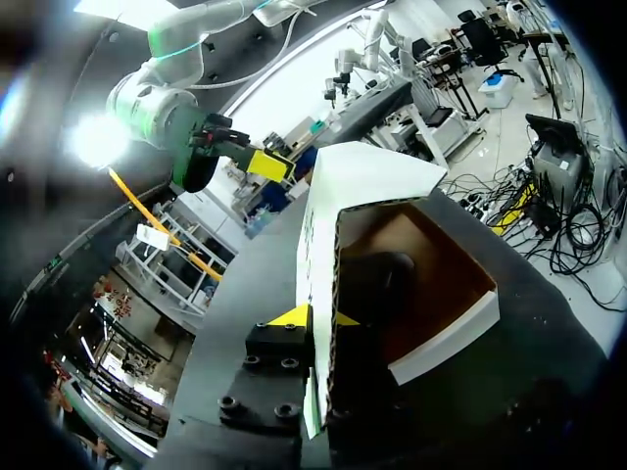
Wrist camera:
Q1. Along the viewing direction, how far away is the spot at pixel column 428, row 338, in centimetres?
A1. Close to 11.1 cm.

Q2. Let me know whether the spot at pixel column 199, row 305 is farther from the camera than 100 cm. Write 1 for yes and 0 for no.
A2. 1

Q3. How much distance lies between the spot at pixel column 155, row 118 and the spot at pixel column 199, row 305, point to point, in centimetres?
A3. They're about 308.9 cm apart.

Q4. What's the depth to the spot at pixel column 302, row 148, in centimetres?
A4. It's roughly 408.3 cm from the lens.

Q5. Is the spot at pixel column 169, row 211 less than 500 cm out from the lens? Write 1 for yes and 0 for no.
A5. 1

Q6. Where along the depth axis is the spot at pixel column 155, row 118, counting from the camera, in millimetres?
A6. I'd estimate 186 mm.

